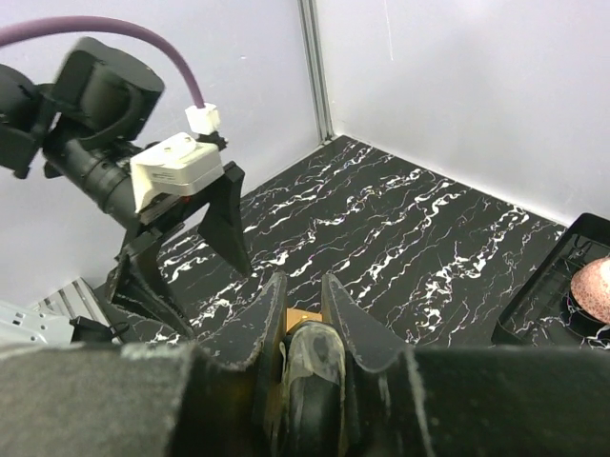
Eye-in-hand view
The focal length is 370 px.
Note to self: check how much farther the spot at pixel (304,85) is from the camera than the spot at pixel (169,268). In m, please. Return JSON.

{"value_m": 0.199}

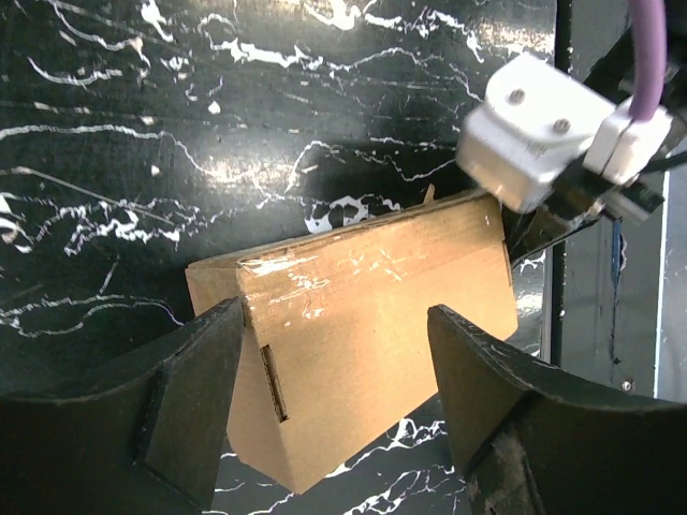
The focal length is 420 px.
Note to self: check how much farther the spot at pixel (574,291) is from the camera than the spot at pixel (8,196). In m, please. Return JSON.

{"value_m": 0.148}

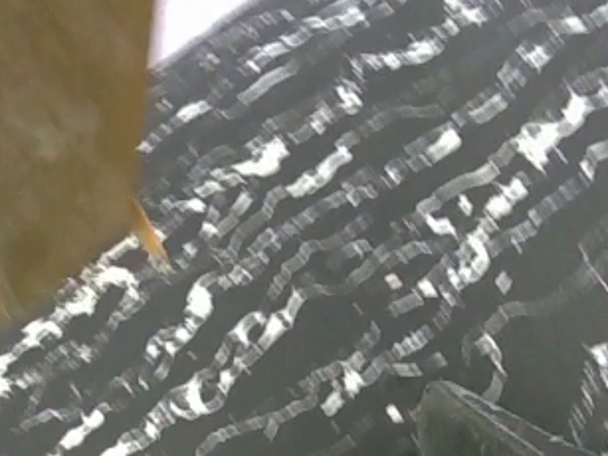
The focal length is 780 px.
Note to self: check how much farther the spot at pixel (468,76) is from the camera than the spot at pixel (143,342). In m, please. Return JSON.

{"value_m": 0.103}

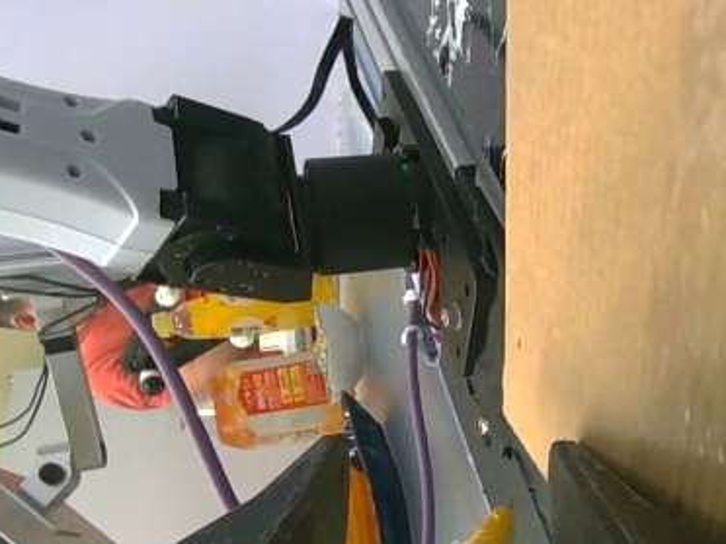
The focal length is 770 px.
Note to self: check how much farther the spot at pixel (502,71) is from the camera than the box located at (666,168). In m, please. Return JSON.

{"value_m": 0.207}

